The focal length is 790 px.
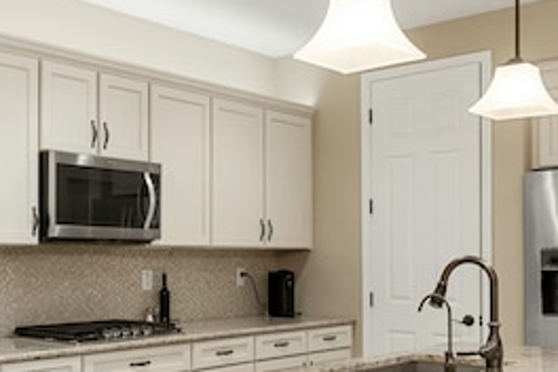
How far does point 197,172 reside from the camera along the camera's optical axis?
16.0 ft

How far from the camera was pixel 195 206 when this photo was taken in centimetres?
485

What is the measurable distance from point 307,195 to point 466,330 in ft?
4.67

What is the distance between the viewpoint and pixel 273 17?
518 cm

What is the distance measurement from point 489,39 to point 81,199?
2.68 metres

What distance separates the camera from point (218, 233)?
16.4 feet

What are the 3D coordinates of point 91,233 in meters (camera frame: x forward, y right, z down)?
(4.03, -0.97, 0.24)

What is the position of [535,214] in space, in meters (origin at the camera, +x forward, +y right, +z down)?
(4.76, 1.39, 0.17)

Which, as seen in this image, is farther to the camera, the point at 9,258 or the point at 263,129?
the point at 263,129

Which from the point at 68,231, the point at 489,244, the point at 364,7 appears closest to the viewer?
the point at 364,7

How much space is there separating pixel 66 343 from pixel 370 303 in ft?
8.02

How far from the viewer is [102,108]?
4.24 meters

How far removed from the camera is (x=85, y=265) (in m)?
4.46

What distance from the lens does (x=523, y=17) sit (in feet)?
16.6

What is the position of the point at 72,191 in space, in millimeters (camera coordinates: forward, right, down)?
(3957, -1049, 21)

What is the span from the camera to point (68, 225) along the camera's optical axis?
12.8 ft

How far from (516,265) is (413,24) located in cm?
166

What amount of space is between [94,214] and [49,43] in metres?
0.99

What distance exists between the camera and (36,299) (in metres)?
4.13

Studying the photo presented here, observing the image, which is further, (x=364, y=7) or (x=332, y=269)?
(x=332, y=269)

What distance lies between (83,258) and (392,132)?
7.38 ft

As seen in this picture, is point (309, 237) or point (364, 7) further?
point (309, 237)

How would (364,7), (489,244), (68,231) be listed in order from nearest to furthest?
(364,7), (68,231), (489,244)
